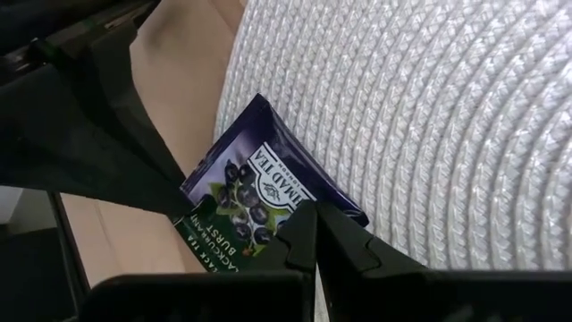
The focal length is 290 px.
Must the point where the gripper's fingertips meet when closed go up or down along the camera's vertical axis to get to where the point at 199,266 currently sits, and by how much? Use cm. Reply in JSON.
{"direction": "down", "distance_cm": 3.0}

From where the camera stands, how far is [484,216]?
0.07m

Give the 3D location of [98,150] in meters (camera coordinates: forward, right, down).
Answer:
(0.108, -0.072, -0.005)

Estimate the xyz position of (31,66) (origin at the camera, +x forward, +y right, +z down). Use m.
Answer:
(0.097, -0.088, -0.033)

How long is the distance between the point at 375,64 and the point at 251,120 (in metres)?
0.05

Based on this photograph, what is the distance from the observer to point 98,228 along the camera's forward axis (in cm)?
18.7

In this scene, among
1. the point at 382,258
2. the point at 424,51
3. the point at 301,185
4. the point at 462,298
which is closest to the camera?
the point at 462,298

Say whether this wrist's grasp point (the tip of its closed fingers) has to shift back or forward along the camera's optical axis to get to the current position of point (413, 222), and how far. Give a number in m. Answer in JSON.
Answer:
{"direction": "back", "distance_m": 0.025}

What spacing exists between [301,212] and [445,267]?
0.144 ft

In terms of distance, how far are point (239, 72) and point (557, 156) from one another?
0.347 feet

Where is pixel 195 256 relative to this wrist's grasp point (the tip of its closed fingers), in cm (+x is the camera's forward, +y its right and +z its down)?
(1.4, -5.2, 2.2)

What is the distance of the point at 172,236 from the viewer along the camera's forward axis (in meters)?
0.14

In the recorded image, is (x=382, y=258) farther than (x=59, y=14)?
No

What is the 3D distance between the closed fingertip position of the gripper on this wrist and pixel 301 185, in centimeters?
1.4

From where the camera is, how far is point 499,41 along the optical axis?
0.240 ft

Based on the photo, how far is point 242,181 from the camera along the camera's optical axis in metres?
0.11

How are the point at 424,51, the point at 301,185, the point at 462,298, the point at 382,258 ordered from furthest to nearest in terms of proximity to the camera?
the point at 301,185, the point at 424,51, the point at 382,258, the point at 462,298

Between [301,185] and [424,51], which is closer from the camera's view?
[424,51]

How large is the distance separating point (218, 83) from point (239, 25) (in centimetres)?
2.6

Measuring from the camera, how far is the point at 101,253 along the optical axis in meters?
0.18

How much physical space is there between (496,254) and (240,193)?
0.08 metres

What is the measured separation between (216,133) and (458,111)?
0.09m

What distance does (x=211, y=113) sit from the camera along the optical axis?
0.13 meters

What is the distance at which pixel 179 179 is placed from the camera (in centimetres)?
13.0

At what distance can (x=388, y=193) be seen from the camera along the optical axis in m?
0.09

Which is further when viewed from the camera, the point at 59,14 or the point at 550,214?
the point at 59,14

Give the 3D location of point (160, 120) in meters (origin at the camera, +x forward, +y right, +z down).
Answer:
(0.150, -0.068, -0.022)
